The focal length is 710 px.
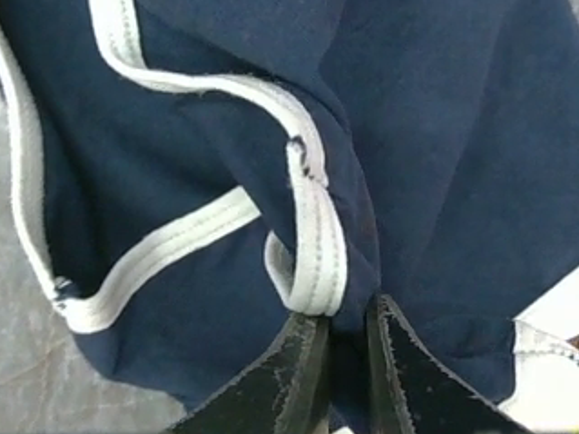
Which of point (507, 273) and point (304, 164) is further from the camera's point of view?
point (507, 273)

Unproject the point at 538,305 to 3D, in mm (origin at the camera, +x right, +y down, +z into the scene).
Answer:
(68, 24, 189)

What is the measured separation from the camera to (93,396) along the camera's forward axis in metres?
0.189

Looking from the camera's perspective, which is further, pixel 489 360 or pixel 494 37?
pixel 489 360

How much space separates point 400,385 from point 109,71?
98mm

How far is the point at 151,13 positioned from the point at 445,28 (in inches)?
2.59

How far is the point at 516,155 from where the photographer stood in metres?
0.177

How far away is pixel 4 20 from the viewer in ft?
0.501

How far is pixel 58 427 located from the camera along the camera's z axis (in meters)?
0.190

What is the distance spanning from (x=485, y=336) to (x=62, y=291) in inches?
4.24

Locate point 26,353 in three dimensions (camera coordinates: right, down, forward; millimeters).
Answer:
(-65, 34, 182)

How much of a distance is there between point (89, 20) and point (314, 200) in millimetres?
63

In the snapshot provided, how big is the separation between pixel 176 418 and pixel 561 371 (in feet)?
0.358

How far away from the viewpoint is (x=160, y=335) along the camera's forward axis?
175mm

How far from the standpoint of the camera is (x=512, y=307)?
188 millimetres

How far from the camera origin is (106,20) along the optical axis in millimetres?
150

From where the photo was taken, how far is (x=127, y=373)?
0.579ft

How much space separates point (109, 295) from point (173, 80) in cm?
5.1

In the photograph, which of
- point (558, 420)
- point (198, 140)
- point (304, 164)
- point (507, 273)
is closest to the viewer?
point (304, 164)

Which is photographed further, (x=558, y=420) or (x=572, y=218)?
(x=558, y=420)

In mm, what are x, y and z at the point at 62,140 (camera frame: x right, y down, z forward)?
(-50, -17, 162)

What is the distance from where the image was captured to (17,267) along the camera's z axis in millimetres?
174

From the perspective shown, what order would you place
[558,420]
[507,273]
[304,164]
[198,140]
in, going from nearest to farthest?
[304,164] < [198,140] < [507,273] < [558,420]
